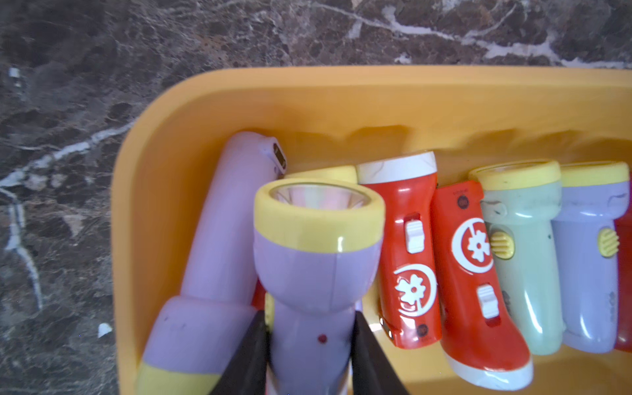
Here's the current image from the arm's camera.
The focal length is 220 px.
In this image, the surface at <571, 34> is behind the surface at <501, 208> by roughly 3.8 cm.
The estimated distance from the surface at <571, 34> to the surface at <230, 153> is 27.5 cm.
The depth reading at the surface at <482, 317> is 13.2 cm.
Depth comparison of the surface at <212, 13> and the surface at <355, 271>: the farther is the surface at <212, 13>.
